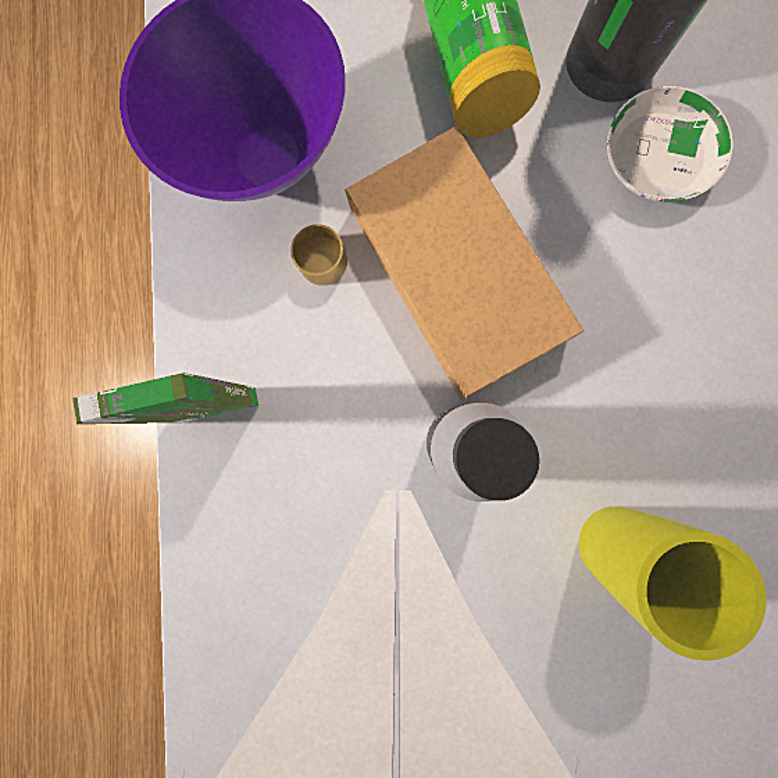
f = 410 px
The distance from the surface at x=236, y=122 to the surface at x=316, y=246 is 0.100 meters.
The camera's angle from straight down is 5°.
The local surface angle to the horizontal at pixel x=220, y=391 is 90°.
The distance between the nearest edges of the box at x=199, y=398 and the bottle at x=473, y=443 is 0.111 meters.
